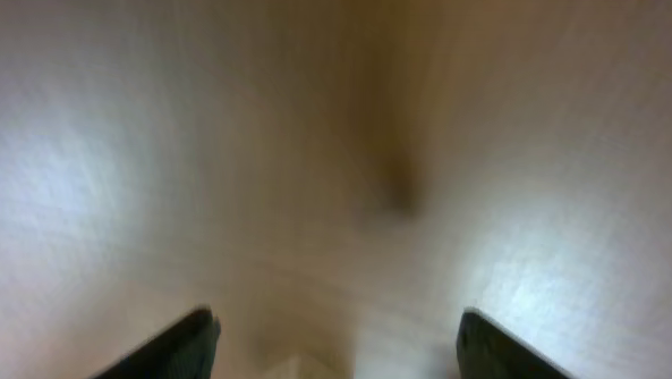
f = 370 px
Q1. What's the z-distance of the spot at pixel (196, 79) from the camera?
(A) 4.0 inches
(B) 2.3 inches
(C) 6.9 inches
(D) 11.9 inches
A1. A

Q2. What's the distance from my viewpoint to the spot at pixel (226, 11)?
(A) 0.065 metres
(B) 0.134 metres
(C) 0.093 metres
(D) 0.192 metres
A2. C

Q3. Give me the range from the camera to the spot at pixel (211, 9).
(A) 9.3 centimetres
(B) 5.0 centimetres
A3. A

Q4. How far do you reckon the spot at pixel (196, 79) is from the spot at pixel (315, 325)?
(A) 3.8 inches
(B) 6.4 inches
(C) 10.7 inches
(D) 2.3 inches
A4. A

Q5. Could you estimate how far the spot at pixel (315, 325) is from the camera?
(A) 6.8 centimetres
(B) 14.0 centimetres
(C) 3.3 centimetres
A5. B

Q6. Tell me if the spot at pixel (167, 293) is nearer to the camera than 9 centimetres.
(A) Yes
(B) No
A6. B

